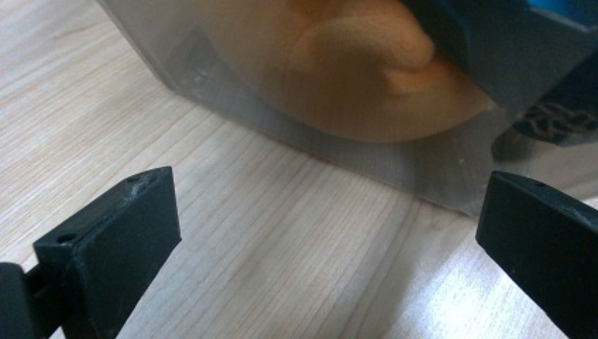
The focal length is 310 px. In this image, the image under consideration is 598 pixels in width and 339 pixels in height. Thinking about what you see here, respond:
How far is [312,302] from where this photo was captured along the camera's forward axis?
0.393 feet

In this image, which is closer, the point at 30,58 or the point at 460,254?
the point at 460,254

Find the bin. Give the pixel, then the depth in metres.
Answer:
(232, 106), 0.144 metres

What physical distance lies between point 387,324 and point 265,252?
0.055 m

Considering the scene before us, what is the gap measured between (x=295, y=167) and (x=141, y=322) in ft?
0.288

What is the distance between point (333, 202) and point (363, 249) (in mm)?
24

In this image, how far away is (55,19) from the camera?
184 millimetres

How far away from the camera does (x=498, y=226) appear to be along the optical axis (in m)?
0.078

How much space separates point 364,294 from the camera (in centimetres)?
12.1

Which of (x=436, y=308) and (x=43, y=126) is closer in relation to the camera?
(x=436, y=308)

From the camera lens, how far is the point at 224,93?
0.137 m

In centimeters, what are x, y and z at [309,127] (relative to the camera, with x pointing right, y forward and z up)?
(0.4, 12.9, 1.8)

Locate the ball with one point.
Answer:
(367, 78)

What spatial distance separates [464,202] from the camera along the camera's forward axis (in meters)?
0.128

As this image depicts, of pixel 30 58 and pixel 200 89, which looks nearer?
pixel 200 89

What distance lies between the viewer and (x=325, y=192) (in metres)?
0.139

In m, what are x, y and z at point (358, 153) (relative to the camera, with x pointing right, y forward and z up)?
(0.025, 0.129, 0.007)

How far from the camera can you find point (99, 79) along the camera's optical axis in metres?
0.165

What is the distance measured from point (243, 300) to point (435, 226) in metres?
0.087
